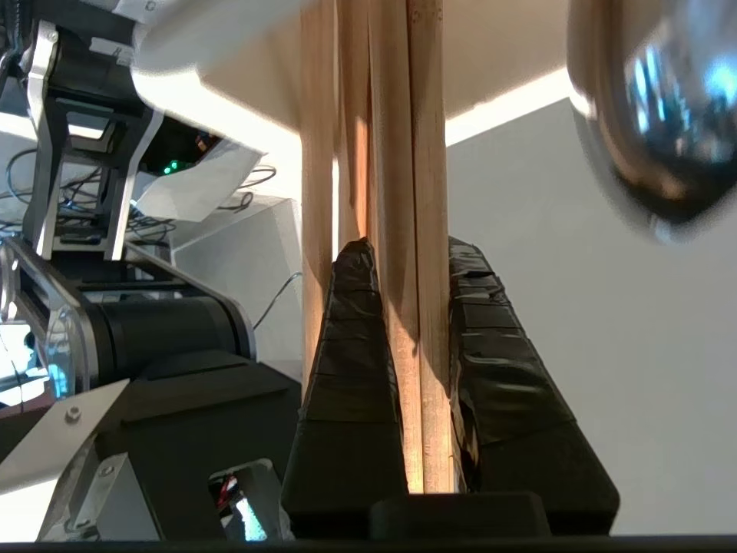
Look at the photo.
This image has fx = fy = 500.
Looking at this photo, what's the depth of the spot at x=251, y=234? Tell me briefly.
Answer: 156.2 centimeters.
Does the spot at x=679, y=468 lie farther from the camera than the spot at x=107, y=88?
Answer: Yes
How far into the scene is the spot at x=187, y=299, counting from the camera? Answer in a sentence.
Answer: Its depth is about 52.0 centimeters.
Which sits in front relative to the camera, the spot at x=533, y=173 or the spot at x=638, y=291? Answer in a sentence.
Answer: The spot at x=638, y=291 is the nearer one.
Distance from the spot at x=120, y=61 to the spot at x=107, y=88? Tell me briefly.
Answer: About 7.2 centimeters apart.
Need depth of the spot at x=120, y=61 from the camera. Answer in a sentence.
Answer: The depth is 56.0 centimeters.
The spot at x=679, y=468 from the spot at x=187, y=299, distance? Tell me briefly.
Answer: Just about 75.6 centimeters.
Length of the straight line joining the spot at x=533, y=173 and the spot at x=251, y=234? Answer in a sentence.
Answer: The distance is about 91.8 centimeters.
